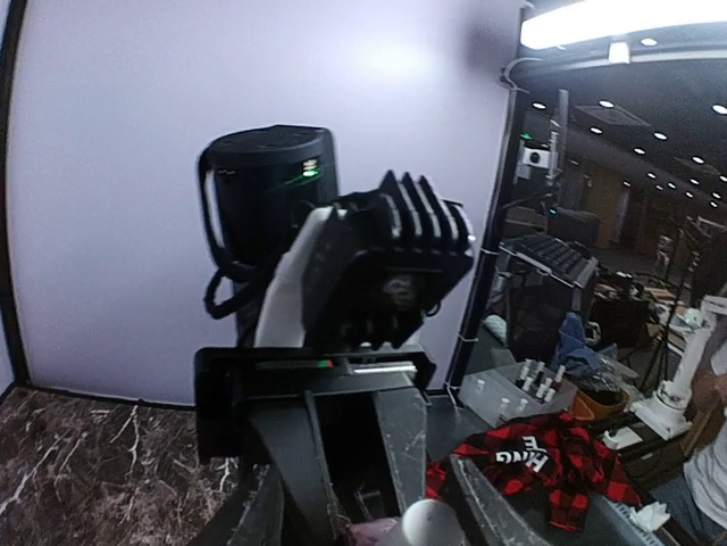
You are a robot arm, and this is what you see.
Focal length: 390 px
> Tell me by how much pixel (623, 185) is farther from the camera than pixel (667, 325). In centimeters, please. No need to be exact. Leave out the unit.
141
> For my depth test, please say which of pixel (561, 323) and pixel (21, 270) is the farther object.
pixel (561, 323)
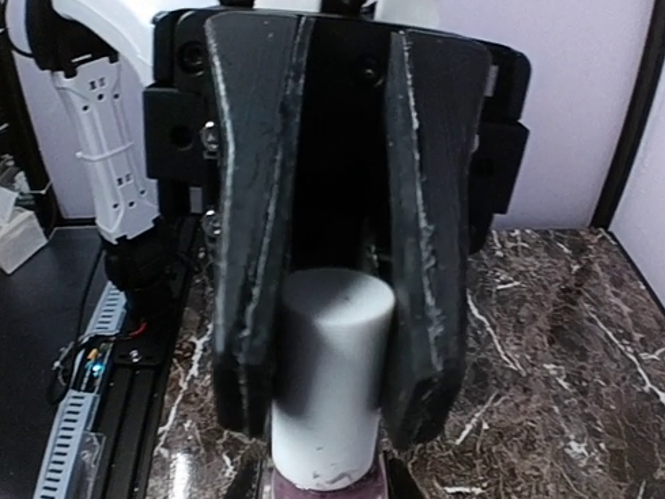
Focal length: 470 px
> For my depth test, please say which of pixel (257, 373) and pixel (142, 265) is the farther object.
pixel (142, 265)
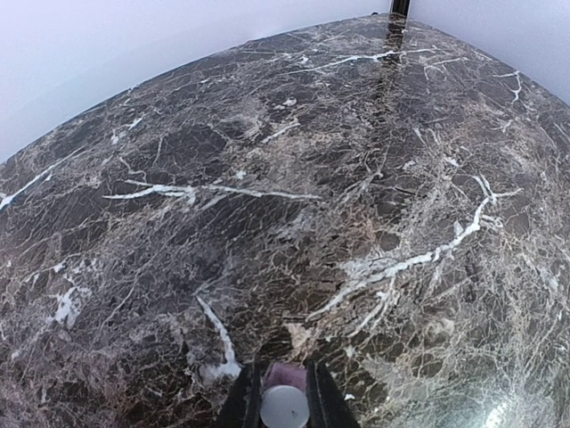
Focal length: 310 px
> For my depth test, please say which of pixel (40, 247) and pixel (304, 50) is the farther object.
pixel (304, 50)
